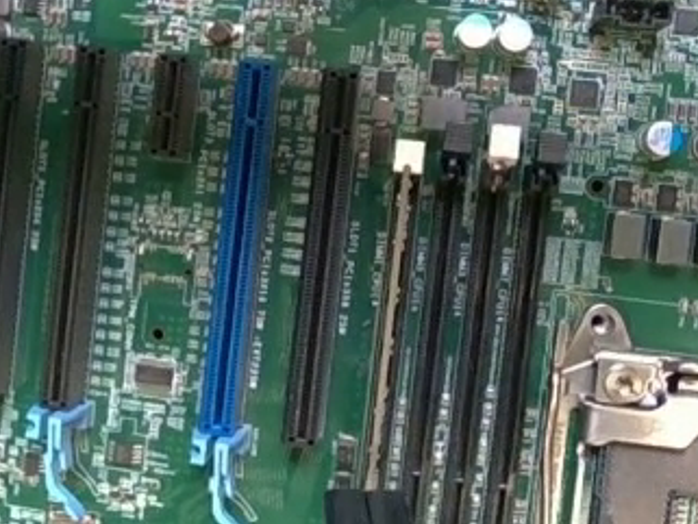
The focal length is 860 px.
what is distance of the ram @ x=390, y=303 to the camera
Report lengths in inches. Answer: 8.2
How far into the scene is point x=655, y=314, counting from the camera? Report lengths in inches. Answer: 8.2
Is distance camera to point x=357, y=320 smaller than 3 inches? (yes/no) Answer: No.
